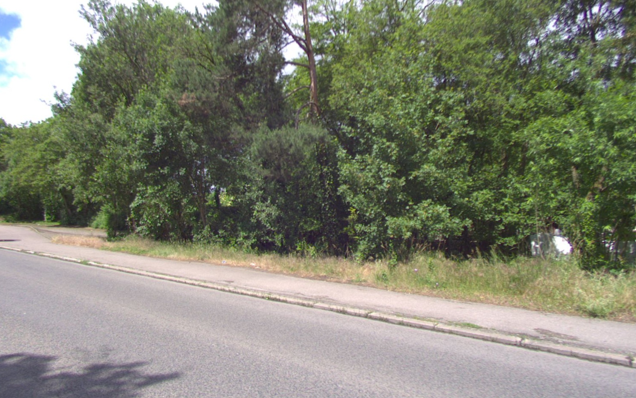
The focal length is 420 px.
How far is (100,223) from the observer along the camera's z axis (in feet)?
119

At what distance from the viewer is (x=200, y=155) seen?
14.8 metres

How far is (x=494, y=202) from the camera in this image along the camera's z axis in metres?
12.2

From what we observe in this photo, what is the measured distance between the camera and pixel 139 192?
18097 millimetres

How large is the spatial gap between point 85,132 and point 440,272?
60.3ft

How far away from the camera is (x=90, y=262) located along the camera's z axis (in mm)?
11702

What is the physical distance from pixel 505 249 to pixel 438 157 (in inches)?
178

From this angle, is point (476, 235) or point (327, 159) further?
point (327, 159)

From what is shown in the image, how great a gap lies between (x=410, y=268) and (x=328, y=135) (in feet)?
12.7

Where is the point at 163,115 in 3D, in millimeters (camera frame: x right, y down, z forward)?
(-4737, -2476, 12646)

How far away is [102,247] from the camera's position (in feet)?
52.0

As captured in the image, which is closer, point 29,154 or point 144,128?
point 144,128

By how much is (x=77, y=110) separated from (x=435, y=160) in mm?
18723

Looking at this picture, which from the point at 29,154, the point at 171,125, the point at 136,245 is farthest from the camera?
the point at 29,154

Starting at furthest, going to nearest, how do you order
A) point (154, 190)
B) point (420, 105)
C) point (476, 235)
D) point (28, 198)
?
point (28, 198), point (154, 190), point (476, 235), point (420, 105)

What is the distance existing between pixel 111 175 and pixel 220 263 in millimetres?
8938

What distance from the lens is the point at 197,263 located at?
11681 mm

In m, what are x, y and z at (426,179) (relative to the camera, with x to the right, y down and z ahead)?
(2.49, -0.44, 10.00)

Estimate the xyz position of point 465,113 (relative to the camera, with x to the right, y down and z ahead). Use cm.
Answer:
(322, -183, 965)

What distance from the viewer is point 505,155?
12.7 m

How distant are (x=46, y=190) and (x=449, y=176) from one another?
43624 mm

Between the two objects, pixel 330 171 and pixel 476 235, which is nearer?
pixel 476 235

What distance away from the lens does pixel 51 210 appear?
152 feet
